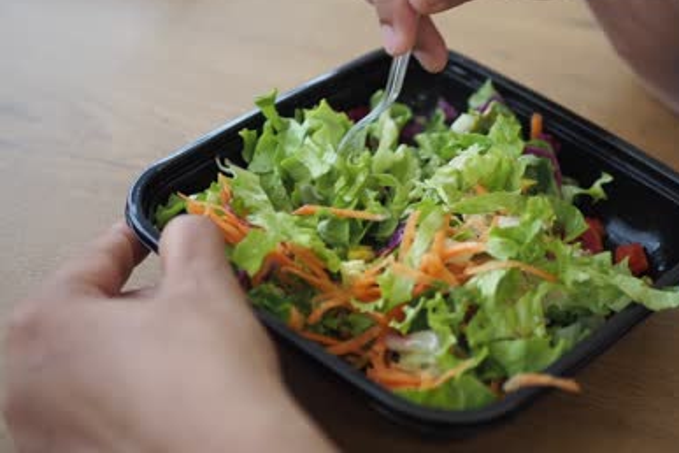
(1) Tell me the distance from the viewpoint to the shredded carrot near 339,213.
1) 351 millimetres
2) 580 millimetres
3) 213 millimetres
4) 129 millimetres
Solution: 2
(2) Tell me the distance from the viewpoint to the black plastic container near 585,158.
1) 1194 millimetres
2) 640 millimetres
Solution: 2
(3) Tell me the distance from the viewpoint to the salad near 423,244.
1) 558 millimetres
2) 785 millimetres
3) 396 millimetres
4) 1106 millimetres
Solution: 1
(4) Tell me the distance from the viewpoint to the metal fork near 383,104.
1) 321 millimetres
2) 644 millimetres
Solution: 2
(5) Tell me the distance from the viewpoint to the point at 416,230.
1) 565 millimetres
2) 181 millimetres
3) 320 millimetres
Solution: 1
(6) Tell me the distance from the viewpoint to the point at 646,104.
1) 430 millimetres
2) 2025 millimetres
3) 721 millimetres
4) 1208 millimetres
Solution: 3
